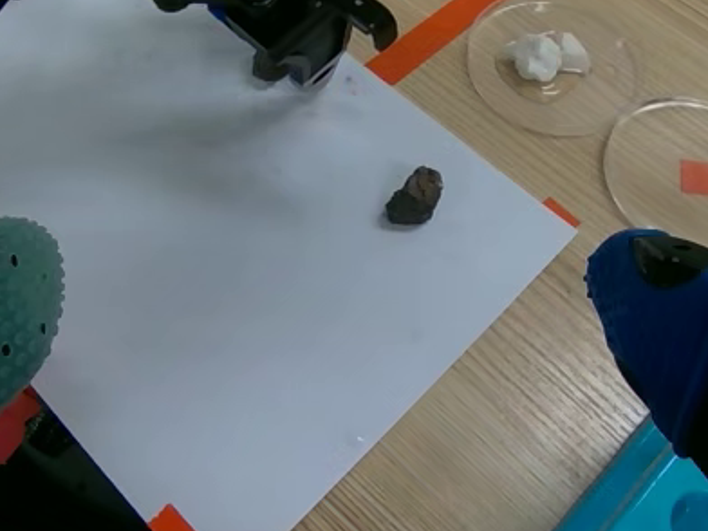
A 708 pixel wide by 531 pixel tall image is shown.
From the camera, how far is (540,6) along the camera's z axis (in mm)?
380

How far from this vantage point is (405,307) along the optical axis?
0.301 m

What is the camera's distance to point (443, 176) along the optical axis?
1.086 ft

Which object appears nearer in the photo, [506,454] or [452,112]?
[506,454]

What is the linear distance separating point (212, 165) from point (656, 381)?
265 mm

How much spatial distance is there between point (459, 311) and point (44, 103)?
223mm

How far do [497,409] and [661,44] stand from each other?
22.6cm

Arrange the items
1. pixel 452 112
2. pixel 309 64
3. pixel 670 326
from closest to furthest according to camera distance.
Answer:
pixel 670 326
pixel 309 64
pixel 452 112

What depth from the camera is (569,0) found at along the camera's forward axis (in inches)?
15.06

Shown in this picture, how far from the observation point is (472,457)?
275 millimetres

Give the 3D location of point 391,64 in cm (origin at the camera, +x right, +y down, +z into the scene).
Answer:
(1.9, -10.4, 36.1)

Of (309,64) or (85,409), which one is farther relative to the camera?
(309,64)

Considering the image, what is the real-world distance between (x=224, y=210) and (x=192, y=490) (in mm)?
121

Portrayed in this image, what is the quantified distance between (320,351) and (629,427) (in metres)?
0.128

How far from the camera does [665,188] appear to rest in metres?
0.329

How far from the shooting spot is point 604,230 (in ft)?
1.045

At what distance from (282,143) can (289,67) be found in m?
0.036

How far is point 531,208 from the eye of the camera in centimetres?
32.4

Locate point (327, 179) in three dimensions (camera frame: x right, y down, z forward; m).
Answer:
(-0.012, -0.040, 0.329)

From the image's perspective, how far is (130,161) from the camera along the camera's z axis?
1.093 ft

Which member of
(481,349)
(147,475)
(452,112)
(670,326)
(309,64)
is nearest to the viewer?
(670,326)

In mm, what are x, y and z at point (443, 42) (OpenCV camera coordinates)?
(47, -118, 367)

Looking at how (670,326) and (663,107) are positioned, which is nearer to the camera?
(670,326)
